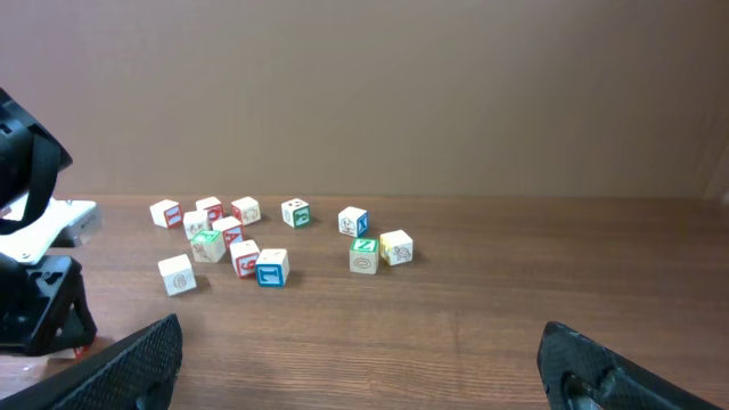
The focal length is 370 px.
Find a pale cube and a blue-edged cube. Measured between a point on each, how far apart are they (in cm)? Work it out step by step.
Pale cube: at (175, 268), depth ≈ 40.1 cm
Blue-edged cube: at (271, 263), depth ≈ 40.9 cm
Offset across the image ≈ 10.3 cm
Depth offset = 40.9 - 40.1 = 0.8 cm
Straight-line distance = sqrt(offset across the image^2 + depth offset^2) = sqrt(10.3^2 + 0.8^2) = 10.3 cm
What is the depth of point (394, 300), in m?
0.394
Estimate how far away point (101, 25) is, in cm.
55.0
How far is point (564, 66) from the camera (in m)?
0.534
